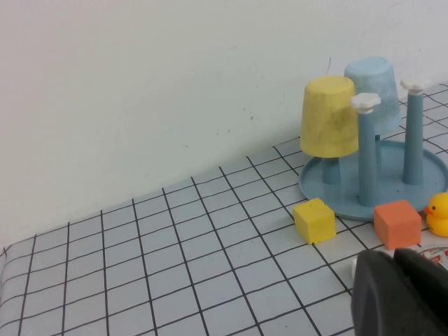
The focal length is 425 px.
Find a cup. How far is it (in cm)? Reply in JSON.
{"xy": [375, 80], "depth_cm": 51.5}
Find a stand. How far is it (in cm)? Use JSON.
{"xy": [428, 170], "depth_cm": 55.9}
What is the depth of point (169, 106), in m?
0.61
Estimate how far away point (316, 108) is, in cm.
51.2
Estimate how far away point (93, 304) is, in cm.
46.7
